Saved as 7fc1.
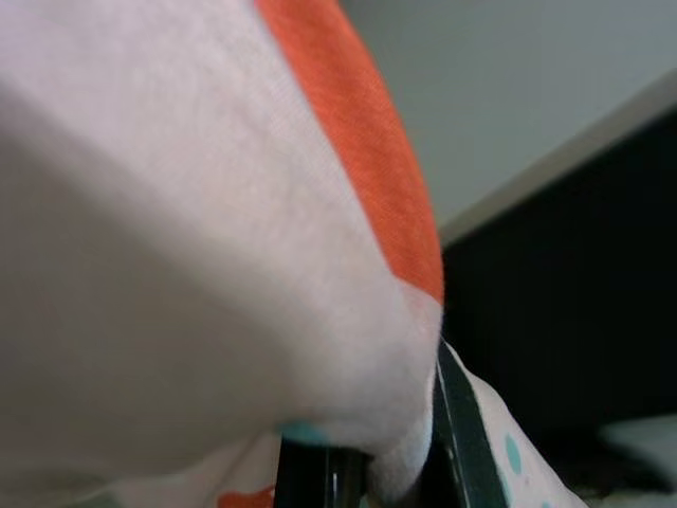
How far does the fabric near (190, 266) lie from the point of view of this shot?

6.5 cm

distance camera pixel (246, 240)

6.2 cm

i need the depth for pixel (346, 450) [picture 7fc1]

6.2 cm

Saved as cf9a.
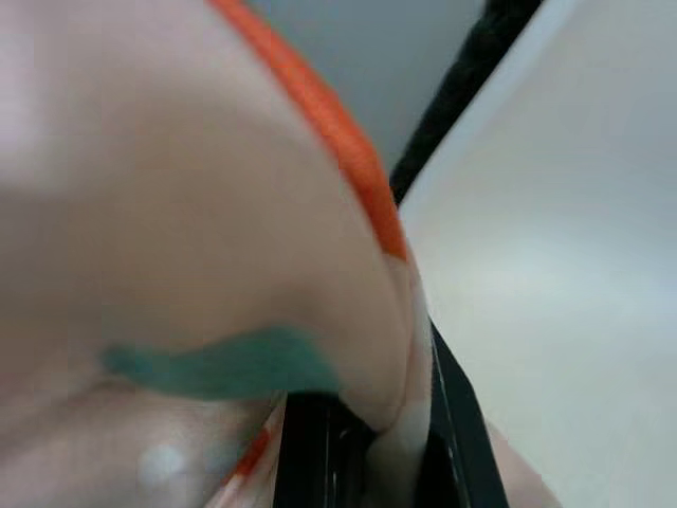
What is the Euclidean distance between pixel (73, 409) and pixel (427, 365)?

7.8 cm

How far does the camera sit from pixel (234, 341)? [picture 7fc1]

6.7 cm

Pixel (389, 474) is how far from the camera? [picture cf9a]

6.7 cm

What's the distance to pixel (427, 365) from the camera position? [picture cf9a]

6.7 cm

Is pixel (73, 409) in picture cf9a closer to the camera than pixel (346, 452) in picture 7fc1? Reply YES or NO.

NO

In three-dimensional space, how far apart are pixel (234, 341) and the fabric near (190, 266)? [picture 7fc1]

1.3 cm

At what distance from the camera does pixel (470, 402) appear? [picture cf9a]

6.8 cm

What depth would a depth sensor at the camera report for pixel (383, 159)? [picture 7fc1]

6.3 cm

